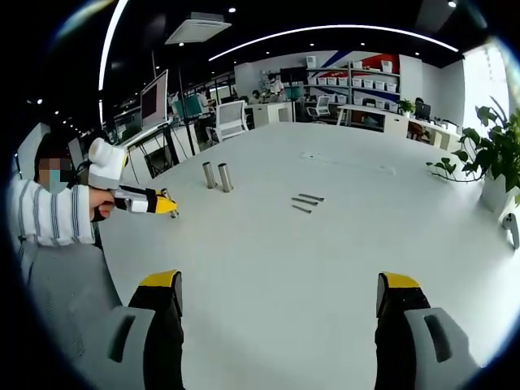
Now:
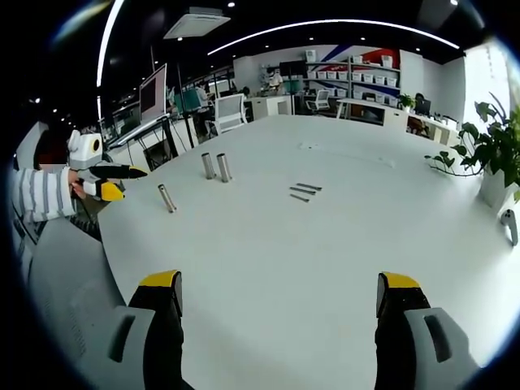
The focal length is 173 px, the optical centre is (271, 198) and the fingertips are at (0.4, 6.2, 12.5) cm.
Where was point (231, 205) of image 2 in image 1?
[233, 216]
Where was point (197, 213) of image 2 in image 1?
[198, 222]
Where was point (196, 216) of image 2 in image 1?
[198, 225]
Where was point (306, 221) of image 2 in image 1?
[308, 232]
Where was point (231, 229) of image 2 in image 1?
[233, 239]
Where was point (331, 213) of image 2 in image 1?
[334, 223]
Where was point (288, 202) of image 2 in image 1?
[290, 212]
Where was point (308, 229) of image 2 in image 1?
[310, 240]
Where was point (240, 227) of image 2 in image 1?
[242, 238]
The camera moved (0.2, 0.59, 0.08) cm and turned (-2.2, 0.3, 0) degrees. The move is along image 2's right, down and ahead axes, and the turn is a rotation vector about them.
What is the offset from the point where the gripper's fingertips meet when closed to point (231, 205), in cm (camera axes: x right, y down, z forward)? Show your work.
Match in image 1: (233, 216)
Lens distortion: small
With the camera's turn undone = (233, 216) rotated by (2.2, -0.3, 0) degrees = (232, 209)
Parallax in y = 209 - 205 = 4 px, too small to triangulate
Depth by eye ≈ 31.2 cm
Right of the camera = (x - centre x) × depth / focal length = (231 - 271) × 31.2 / 173 = -7.2 cm
Down from the camera = (y - centre y) × depth / focal length = (205 - 198) × 31.2 / 173 = 1.3 cm
From the fingertips = (right, down, depth) - fingertips = (-7.2, 1.3, 31.2) - (0.4, 6.2, 12.5) = (-7.6, -4.9, 18.7) cm
Would the fingertips close on that exact spot? no
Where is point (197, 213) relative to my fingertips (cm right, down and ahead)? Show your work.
Match in image 1: (198, 222)
Lens distortion: small
With the camera's turn undone = (198, 222) rotated by (2.2, -0.3, 0) degrees = (197, 215)
Parallax in y = 215 - 213 = 2 px, too small to triangulate
Depth by eye ≈ 30.4 cm
Right of the camera ≈ -14.0 cm
Down from the camera ≈ 2.7 cm
From the fingertips = (right, down, depth) - fingertips = (-14.0, 2.7, 30.4) - (0.4, 6.2, 12.5) = (-14.4, -3.5, 17.9) cm
Would the fingertips close on that exact spot? no
